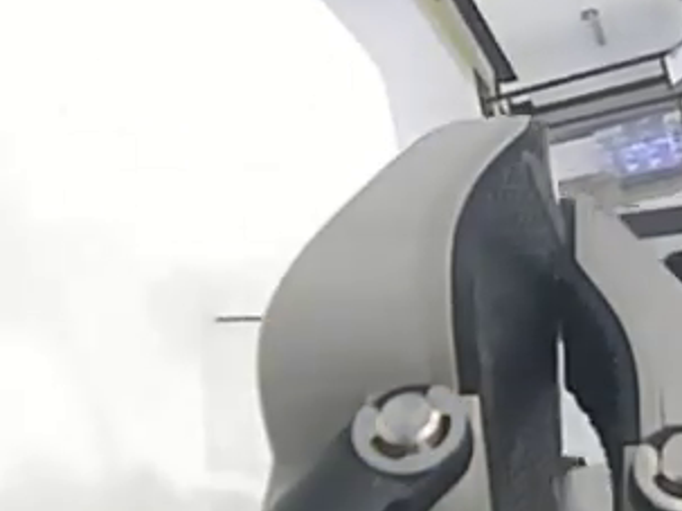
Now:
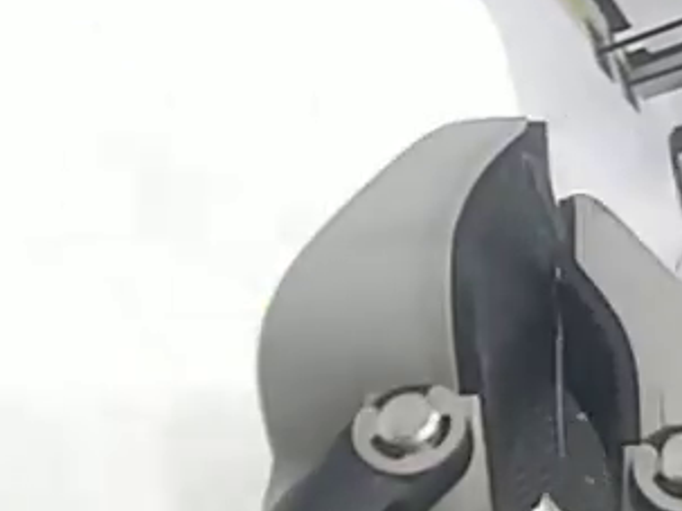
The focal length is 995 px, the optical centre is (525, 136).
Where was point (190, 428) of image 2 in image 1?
[24, 502]
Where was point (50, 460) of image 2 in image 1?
out of view
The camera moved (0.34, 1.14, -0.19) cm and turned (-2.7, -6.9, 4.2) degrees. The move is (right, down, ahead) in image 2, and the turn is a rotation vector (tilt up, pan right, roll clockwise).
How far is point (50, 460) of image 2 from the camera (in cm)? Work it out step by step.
Match in image 1: out of view, so can't triangulate
Depth by eye ≈ 29.5 cm
